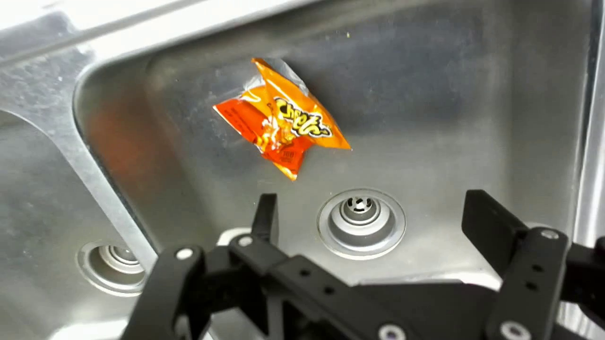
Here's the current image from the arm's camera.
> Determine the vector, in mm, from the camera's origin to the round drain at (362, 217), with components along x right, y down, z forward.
(80, 74, 489)
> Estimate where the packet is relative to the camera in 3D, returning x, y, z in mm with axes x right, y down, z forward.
(-26, -48, 350)
